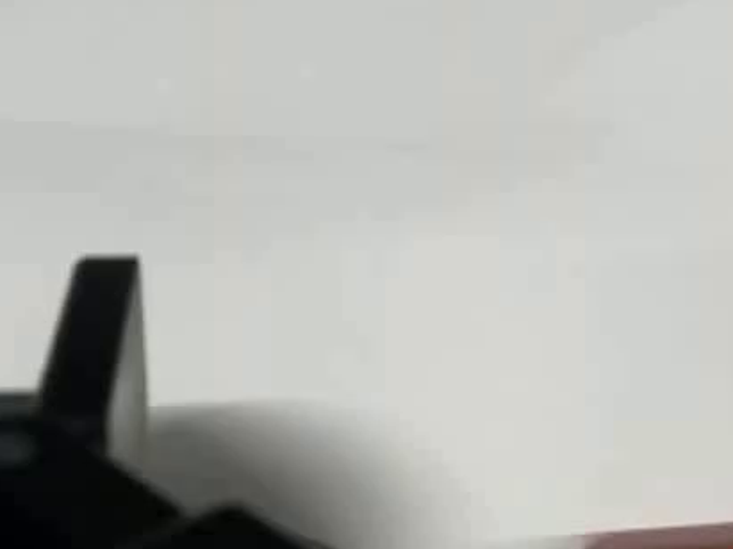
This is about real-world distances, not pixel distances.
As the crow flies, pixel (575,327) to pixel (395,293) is 6.8 centimetres.
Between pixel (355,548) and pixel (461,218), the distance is 12.6 centimetres.
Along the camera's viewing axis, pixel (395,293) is 45.2 centimetres out.
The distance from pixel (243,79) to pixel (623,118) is 13.1 centimetres.
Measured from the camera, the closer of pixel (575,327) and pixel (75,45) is pixel (75,45).
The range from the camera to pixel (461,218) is 45.0 centimetres.
